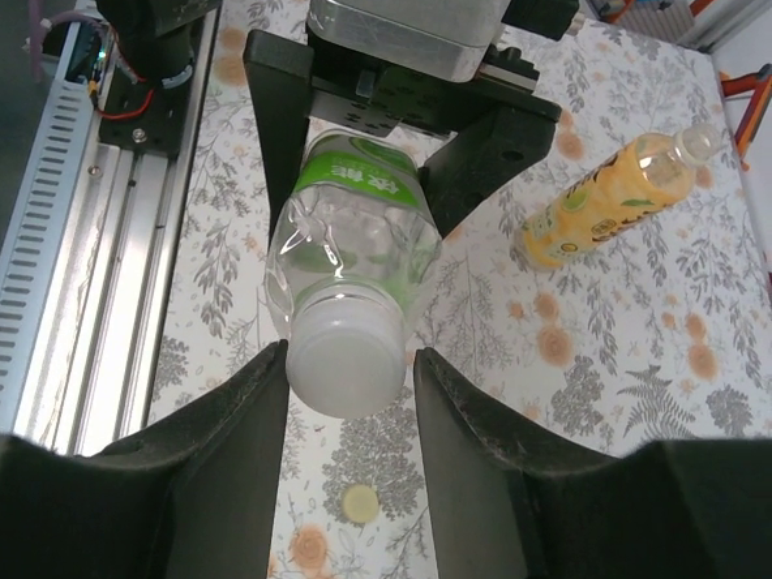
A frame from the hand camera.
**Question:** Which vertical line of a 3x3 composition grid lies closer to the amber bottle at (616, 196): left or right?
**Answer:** Right.

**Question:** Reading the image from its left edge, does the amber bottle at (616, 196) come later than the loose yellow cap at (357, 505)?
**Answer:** Yes.

